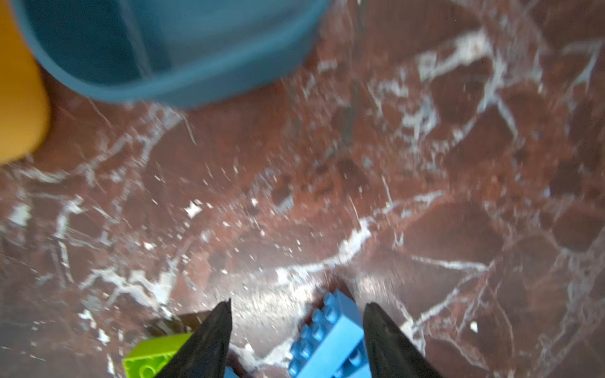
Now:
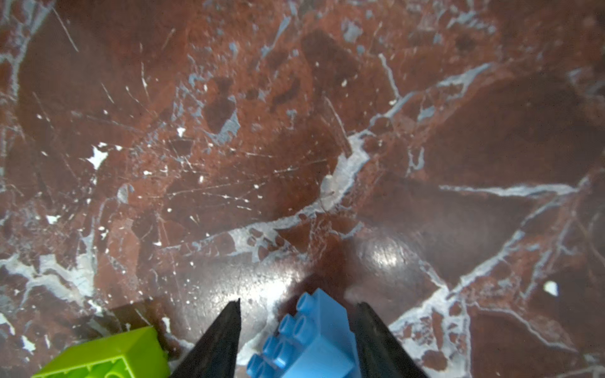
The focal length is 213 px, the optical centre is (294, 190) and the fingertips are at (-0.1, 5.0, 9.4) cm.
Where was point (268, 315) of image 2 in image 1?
[293, 328]
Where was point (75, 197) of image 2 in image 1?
[170, 233]
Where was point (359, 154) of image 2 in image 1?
[365, 231]
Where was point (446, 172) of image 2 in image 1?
[416, 249]
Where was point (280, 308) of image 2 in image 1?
[302, 323]
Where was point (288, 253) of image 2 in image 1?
[313, 288]
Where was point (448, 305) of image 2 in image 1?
[412, 332]
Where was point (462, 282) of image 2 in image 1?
[421, 317]
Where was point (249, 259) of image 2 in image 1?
[286, 289]
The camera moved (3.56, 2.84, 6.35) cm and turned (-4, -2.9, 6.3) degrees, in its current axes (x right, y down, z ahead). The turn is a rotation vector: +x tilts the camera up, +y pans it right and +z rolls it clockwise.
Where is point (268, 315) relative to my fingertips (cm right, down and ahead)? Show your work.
Match in image 1: (293, 328)
Lens distortion: small
With the camera's turn undone = (293, 328) rotated by (4, 2.9, -6.3) degrees = (317, 307)
Shift in x = 317 − 268 = 49 px
Pixels from centre = 317 − 294 = 23 px
Depth = (focal length × move right − pixels from centre × move ahead) / shift = (213 × 3.56 − 23 × 6.35) / 49 = (758.28 − 146.05) / 49 = 612.23 / 49 = 12.5 cm
Right of the camera ≈ -1.6 cm
Down from the camera ≈ 6.9 cm
From the fingertips = (right, down, depth) − fingertips = (-1.6, 6.9, 12.5) − (-0.1, 5.0, 9.4) = (-1.5, 1.9, 3.1) cm
Between the fingers? no
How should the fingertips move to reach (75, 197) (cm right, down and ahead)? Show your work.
Match in image 1: (170, 233)
Lens distortion: small
With the camera's turn undone = (170, 233) rotated by (4, 2.9, -6.3) degrees = (190, 229)
Shift in x = 190 − 75 = 115 px
Pixels from centre = 190 − 294 = -104 px
Depth = (focal length × move right − pixels from centre × move ahead) / shift = (213 × 3.56 − (-104) × 6.35) / 115 = (758.28 − (-660.4)) / 115 = 1418.68 / 115 = 12.3 cm
Right of the camera = (x − centre x) × depth / focal length = (75 − 294) × 12.3 / 213 = -12.6 cm
Down from the camera = (y − centre y) × depth / focal length = (197 − 190) × 12.3 / 213 = 0.4 cm
From the fingertips = (right, down, depth) − fingertips = (-12.6, 0.4, 12.3) − (-0.1, 5.0, 9.4) = (-12.5, -4.6, 2.9) cm
Between the fingers? no
